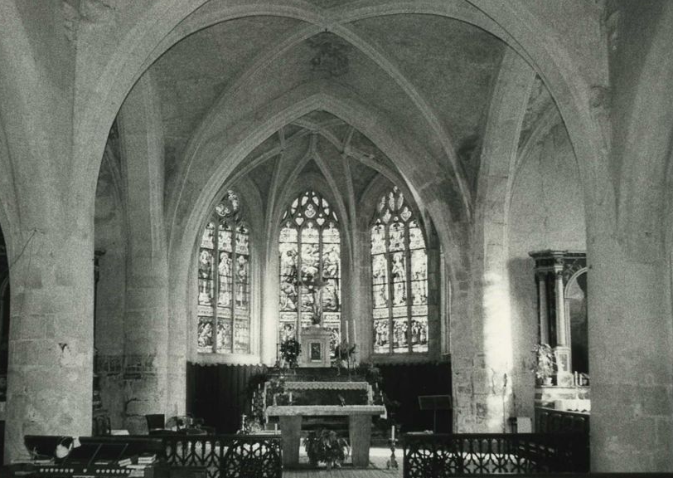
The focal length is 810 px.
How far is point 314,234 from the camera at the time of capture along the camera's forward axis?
24.4 m

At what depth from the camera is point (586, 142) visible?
34.7 feet

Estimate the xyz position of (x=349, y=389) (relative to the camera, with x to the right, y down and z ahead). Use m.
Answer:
(0.23, 2.72, 14.66)

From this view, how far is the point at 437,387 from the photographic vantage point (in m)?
21.4

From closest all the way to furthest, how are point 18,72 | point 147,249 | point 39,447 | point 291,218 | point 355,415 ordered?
point 39,447, point 18,72, point 355,415, point 147,249, point 291,218

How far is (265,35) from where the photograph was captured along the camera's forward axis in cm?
1525

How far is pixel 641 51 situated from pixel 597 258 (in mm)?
2528

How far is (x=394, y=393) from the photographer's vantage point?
2179 centimetres

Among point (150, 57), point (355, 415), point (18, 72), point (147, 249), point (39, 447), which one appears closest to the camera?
point (39, 447)

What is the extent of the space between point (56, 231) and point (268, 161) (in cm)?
1329

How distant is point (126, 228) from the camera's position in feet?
54.5

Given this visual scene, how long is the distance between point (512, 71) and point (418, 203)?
7447mm

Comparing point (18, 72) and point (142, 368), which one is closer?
point (18, 72)

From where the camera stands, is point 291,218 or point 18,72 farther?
point 291,218

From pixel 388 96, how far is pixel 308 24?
2.77m

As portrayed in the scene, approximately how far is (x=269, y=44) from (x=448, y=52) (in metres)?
3.37

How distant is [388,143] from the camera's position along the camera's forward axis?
1767 cm

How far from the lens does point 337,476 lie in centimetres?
1272

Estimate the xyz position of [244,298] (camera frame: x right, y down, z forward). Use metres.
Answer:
(-2.66, 1.71, 23.39)

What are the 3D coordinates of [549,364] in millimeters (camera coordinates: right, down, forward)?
(4276, 2517, 16291)

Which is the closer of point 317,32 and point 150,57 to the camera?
point 150,57

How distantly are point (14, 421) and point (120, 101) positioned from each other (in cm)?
426

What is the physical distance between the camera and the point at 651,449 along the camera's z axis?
9.61 m
